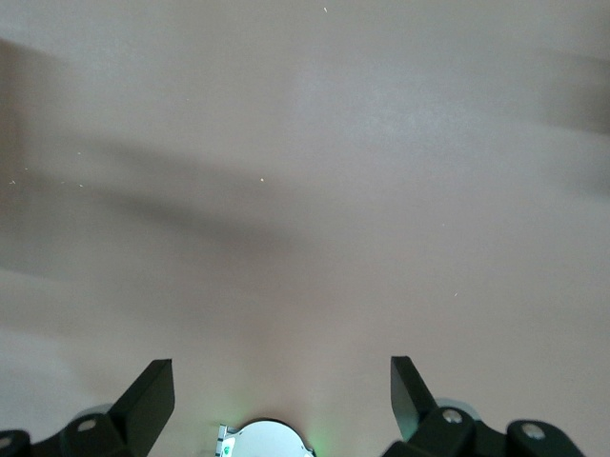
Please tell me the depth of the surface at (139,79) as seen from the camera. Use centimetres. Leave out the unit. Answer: 58.6
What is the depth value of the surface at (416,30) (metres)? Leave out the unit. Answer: 0.544
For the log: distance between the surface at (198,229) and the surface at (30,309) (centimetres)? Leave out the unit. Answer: 38.3
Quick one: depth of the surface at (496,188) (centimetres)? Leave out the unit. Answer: 59.3
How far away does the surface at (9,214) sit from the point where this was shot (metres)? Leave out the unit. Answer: 0.657
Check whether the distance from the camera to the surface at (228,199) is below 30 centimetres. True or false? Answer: false
